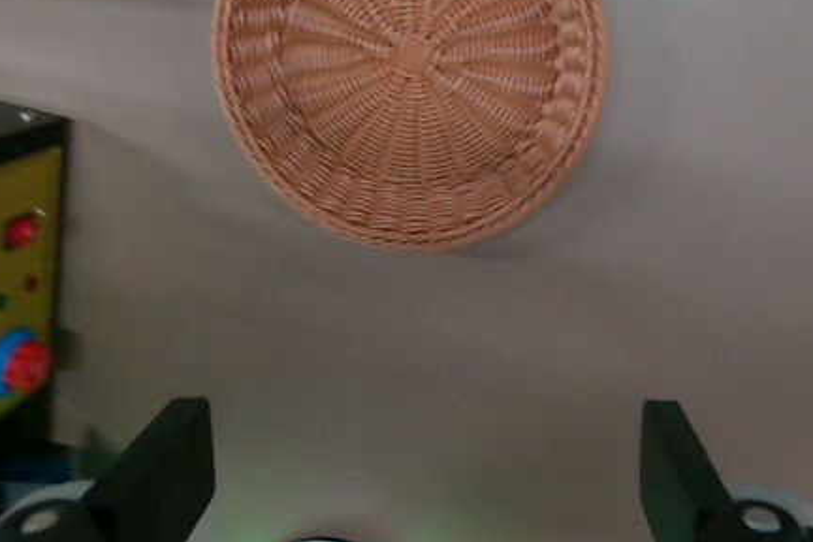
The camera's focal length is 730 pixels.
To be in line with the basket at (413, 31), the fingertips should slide 4.3 centimetres left.
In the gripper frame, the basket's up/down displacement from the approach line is 9.7 centimetres up.
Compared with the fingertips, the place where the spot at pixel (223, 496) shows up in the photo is lower.
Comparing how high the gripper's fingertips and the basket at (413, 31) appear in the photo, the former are lower.
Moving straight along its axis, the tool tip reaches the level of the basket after 42.9 centimetres.
